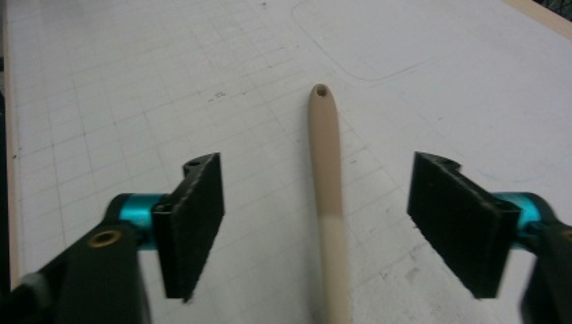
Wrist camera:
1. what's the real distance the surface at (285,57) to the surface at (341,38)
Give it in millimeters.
I'd say 66mm.
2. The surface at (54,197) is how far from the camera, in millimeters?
Depth: 202mm.
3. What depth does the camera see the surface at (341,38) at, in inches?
Maybe 11.8in.
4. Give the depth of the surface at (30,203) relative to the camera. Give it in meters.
That's 0.200m.
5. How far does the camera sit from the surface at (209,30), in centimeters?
Around 30.6cm.
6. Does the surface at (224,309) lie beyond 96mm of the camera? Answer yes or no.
Yes
